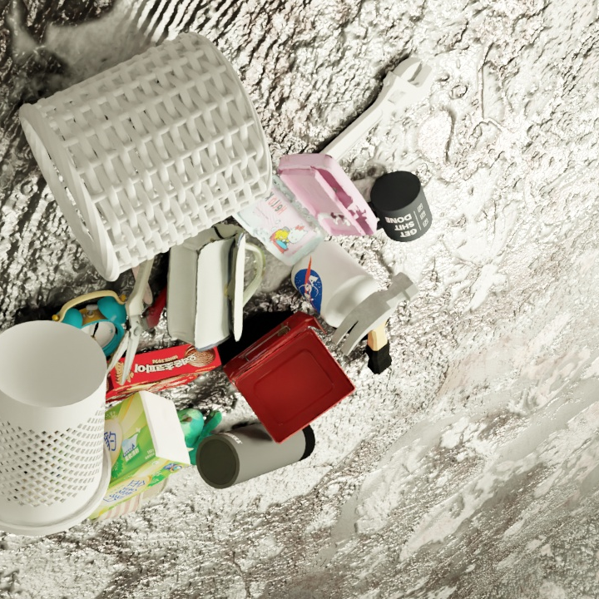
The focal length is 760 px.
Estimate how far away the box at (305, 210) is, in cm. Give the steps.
Edges: (283, 155), (369, 235)
Real span across the view ~ 15.4 cm
Span in pixels = sqrt((369 - 283)**2 + (235 - 155)**2) = 117 px
Distance from the camera = focal length * real span / span in pixels = 760 * 15.4 / 117 = 100.0 cm
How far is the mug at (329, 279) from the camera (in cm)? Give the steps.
Edges: (303, 257), (352, 310)
Real span across the view ~ 10.6 cm
Span in pixels = sqrt((352 - 303)**2 + (310 - 257)**2) = 72 px
Distance from the camera = focal length * real span / span in pixels = 760 * 10.6 / 72 = 111.9 cm
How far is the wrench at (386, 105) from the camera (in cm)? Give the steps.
Edges: (323, 154), (429, 64)
Real span across the view ~ 18.2 cm
Span in pixels = sqrt((429 - 323)**2 + (154 - 64)**2) = 139 px
Distance from the camera = focal length * real span / span in pixels = 760 * 18.2 / 139 = 99.5 cm
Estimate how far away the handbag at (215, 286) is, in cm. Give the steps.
Edges: (215, 225), (215, 346)
Real span across the view ~ 16.0 cm
Span in pixels = 346 - 225 = 121 px
Distance from the camera = focal length * real span / span in pixels = 760 * 16.0 / 121 = 100.5 cm
